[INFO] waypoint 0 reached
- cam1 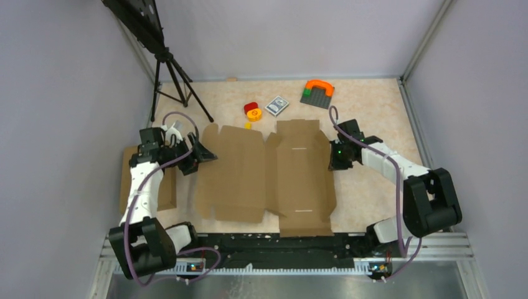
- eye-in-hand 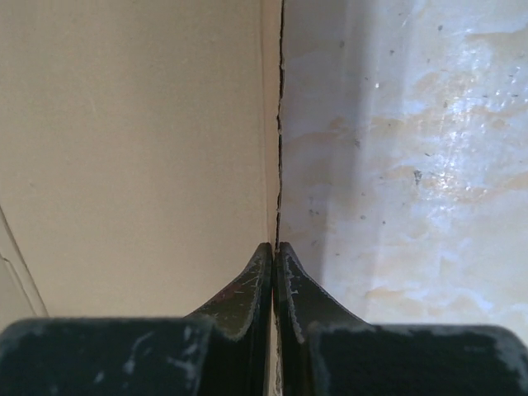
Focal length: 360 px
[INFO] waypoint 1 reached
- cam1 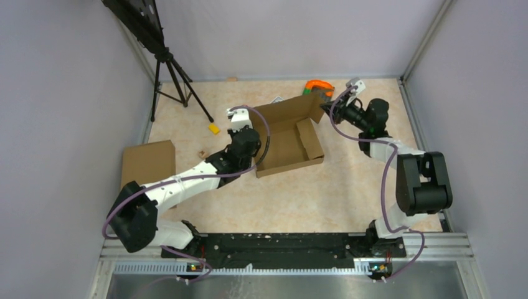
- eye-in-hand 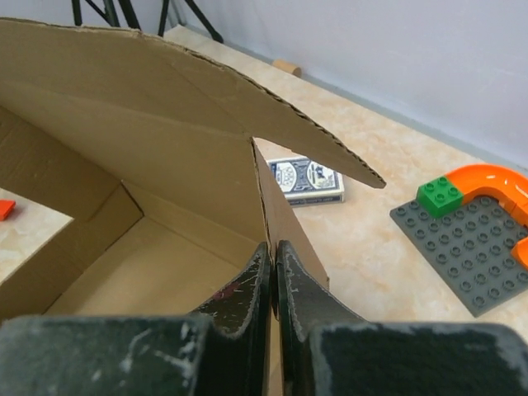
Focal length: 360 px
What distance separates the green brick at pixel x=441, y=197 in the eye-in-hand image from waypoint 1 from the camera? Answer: The camera is 34.5 cm from the green brick at pixel x=441, y=197 in the eye-in-hand image from waypoint 1.
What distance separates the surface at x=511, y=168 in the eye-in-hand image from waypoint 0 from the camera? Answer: Around 14.0 cm.
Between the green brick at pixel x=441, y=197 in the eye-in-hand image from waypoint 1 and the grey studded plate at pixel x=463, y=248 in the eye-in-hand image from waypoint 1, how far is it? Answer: It's about 5.4 cm.
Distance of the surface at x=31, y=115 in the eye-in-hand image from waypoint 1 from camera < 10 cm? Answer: nope
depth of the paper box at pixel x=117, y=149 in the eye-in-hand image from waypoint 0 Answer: It's roughly 19.1 cm from the lens.
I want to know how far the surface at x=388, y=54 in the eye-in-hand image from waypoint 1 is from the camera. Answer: Around 45.8 cm.
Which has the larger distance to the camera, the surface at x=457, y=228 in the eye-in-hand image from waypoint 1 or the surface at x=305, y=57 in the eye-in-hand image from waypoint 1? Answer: The surface at x=305, y=57 in the eye-in-hand image from waypoint 1, by depth.
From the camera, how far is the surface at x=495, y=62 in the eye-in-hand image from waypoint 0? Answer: It's roughly 12.5 cm from the lens.
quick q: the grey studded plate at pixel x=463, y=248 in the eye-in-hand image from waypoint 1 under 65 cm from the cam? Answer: yep
